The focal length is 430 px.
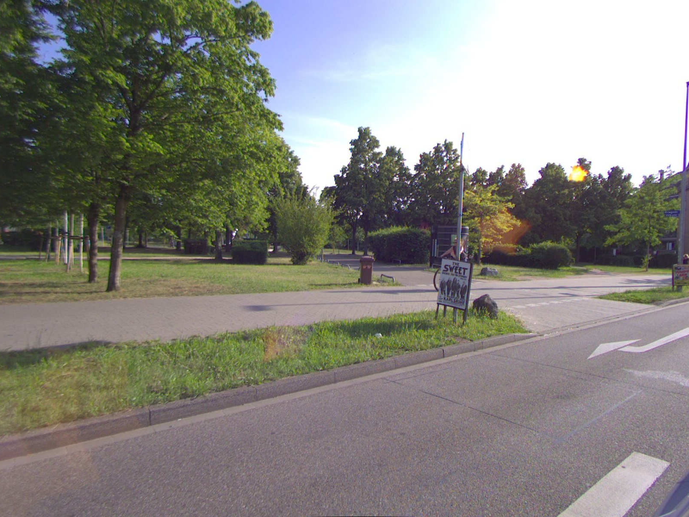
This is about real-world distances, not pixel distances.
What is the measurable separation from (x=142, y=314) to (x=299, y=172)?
154 feet

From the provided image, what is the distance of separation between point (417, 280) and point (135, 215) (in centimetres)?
1027

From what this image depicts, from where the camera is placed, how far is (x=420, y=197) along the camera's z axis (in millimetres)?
49098

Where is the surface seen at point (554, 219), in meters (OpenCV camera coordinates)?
(26.29, -4.62, 52.33)

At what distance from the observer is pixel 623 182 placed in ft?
175

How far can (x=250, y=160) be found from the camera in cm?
1297

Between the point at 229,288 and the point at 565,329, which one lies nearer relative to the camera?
the point at 565,329

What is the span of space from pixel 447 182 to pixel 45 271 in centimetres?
3979

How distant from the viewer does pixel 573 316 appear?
983cm

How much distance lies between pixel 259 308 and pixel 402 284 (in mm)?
7219

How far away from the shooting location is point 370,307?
9313 mm

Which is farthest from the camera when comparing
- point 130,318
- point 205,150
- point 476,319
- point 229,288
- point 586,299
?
point 586,299

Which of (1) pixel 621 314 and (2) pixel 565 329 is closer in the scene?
(2) pixel 565 329

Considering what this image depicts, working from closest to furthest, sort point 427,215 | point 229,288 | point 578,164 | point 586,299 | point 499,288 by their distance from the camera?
point 229,288
point 586,299
point 499,288
point 427,215
point 578,164

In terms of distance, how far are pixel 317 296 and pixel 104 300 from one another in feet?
14.7

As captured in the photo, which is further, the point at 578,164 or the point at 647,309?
the point at 578,164

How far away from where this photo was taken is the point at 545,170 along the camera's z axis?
5224cm

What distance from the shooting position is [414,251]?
31878 millimetres

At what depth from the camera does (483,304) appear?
9.23 m

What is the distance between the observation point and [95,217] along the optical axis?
42.0 feet

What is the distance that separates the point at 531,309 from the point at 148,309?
869cm

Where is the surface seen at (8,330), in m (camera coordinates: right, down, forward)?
(-4.60, 0.95, 6.08)

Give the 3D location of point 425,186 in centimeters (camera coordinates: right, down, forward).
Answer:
(952, -813, 4981)
